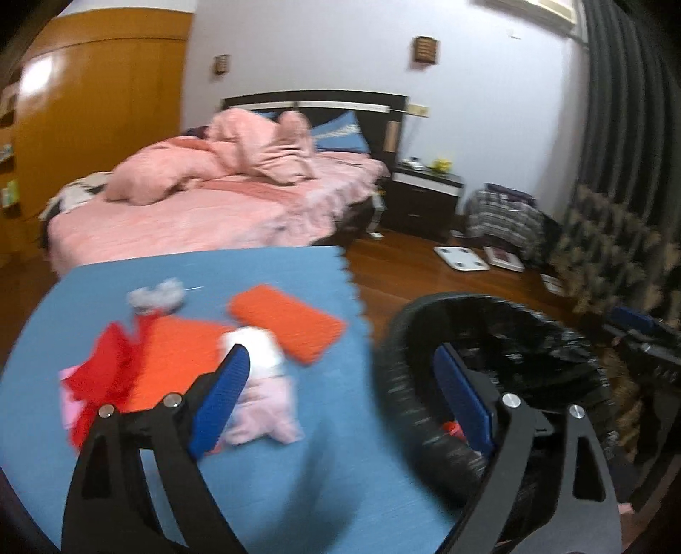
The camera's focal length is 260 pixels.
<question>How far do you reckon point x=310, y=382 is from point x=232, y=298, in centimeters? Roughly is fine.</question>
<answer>Estimated: 14 centimeters.</answer>
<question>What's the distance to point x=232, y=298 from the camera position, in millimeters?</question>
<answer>The camera is 295 millimeters from point x=232, y=298.</answer>
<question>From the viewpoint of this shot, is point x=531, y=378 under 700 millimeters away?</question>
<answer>yes</answer>
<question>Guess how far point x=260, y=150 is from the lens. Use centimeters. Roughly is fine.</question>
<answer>Looks like 94 centimeters.</answer>
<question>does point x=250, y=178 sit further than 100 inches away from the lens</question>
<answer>no</answer>
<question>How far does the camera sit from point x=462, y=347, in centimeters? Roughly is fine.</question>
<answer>Roughly 37 centimeters.</answer>
